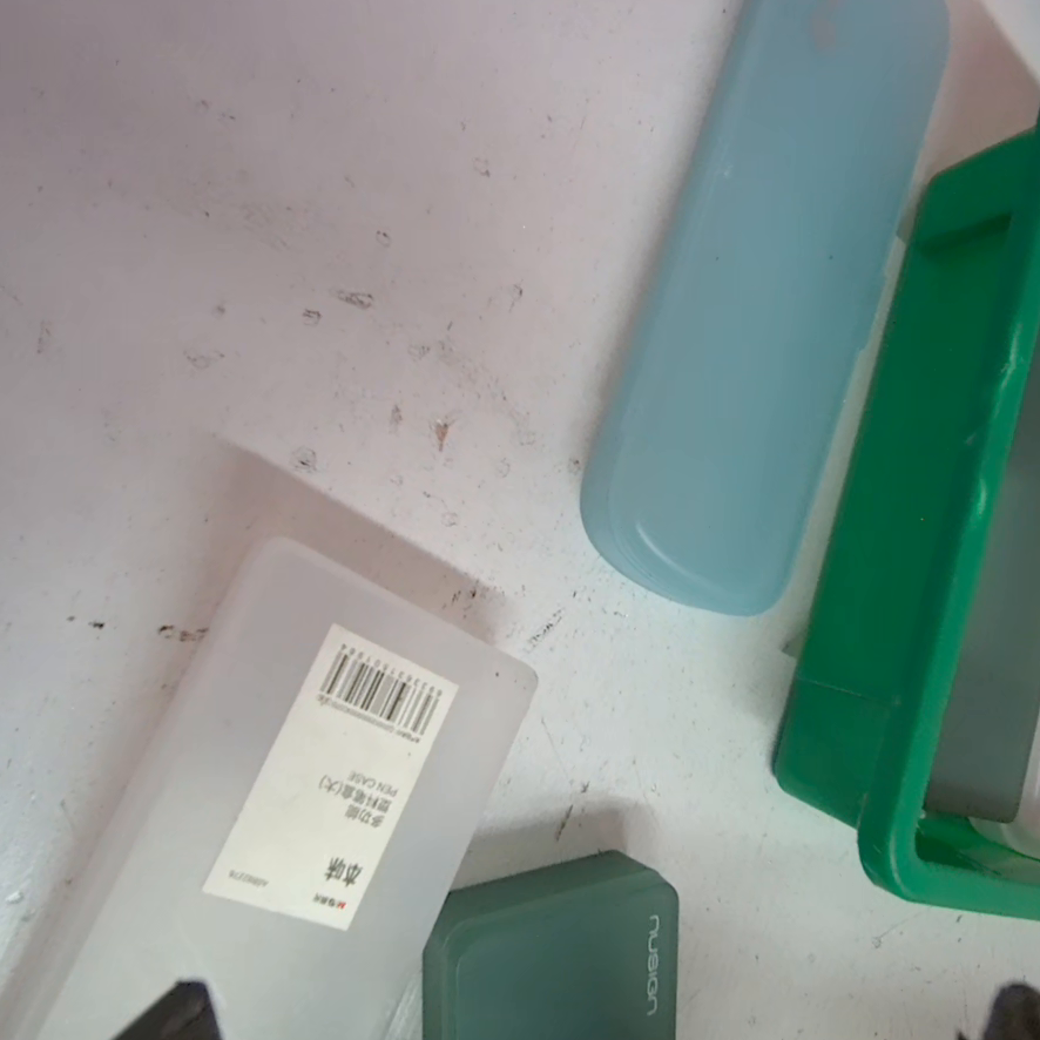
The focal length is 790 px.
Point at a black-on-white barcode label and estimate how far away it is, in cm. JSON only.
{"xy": [329, 794], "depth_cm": 16.8}
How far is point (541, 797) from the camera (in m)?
0.227
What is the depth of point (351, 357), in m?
0.188
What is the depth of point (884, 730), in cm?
23.2
